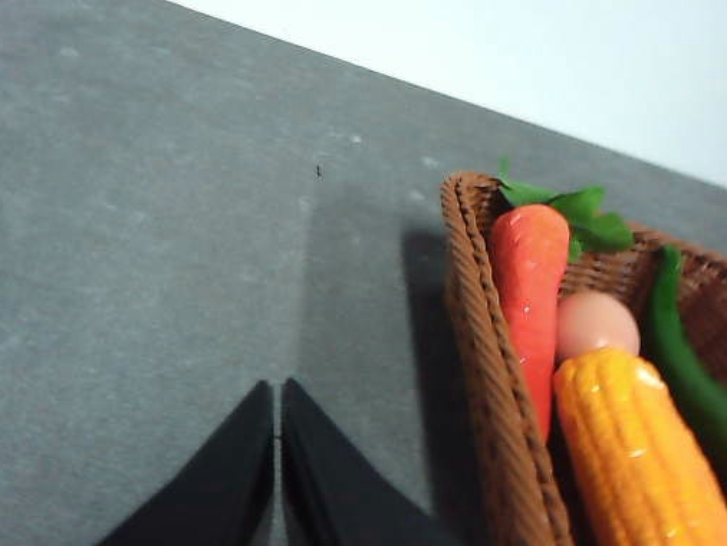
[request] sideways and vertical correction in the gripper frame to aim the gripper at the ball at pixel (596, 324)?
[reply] The in-plane displacement from the gripper axis to the ball at pixel (596, 324) amounts to 15.6 centimeters to the right and 8.1 centimeters down.
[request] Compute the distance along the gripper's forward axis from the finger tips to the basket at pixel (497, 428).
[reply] 8.4 centimeters in the pointing direction.
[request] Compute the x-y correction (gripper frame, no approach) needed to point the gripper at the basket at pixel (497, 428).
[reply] Aligning the claw with the basket at pixel (497, 428) in the end effector's frame takes 7.5 centimeters to the right and 6.9 centimeters down.
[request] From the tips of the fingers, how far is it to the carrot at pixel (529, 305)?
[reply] I'd put it at 23.0 centimeters.
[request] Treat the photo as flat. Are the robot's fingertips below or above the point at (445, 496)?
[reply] In the photo, the robot's fingertips are above the point at (445, 496).
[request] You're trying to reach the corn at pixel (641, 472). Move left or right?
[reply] Should be right.
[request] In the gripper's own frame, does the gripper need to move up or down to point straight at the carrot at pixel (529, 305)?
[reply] To aim directly at the carrot at pixel (529, 305), the end effector must shift, in its own frame, down.
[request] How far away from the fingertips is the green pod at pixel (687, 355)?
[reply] That's about 31.7 centimeters.
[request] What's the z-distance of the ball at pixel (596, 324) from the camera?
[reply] Its depth is about 32.3 centimeters.
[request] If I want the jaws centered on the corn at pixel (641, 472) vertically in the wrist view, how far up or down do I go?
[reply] Roughly 9.2 centimeters down.
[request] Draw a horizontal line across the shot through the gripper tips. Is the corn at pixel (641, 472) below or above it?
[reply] The corn at pixel (641, 472) appears below the gripper tips in the shot.
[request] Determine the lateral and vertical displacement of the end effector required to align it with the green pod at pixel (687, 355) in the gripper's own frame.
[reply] It's 21.8 centimeters to the right and 10.9 centimeters down in the gripper's frame.
